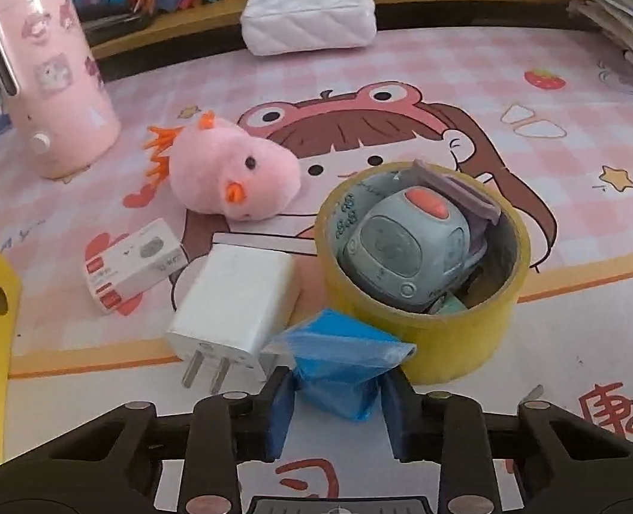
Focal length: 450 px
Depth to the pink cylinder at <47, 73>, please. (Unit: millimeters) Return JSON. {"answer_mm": 261}
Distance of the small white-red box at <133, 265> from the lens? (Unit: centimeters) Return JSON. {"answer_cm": 21.5}
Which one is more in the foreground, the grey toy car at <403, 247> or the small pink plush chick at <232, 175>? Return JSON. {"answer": "grey toy car"}
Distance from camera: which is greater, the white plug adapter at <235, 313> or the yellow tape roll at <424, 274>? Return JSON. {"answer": "white plug adapter"}
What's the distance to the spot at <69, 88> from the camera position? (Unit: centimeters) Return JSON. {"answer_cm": 28.1}
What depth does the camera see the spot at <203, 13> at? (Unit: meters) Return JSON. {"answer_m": 0.449}
